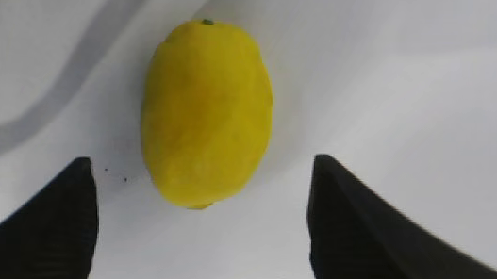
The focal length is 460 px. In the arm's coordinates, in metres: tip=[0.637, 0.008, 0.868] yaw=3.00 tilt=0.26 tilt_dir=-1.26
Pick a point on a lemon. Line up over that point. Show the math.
Lemon: at (207, 113)
Going straight down, the gripper lands at: (211, 140)
Offset right in the picture ≈ -0.001 m
Offset up in the picture ≈ 0.010 m
Picture right, in the arm's axes = (cos(yaw), sin(yaw)) = (cos(3.00), sin(3.00)) = (-0.990, 0.141)
Picture up, in the arm's axes = (-sin(yaw), cos(yaw)) = (-0.141, -0.990)
Move = offset right · picture right + offset up · picture up = -0.001 · (-0.990, 0.141) + 0.010 · (-0.141, -0.990) = (0.000, -0.010) m
Target = tip + move = (0.637, 0.008) + (0.000, -0.010) = (0.637, -0.002) m
Length of the move = √(0.000² + (-0.010)²) = 0.010 m
Lined up before the move (within 0.02 m)? 0.010 < 0.02, so yes
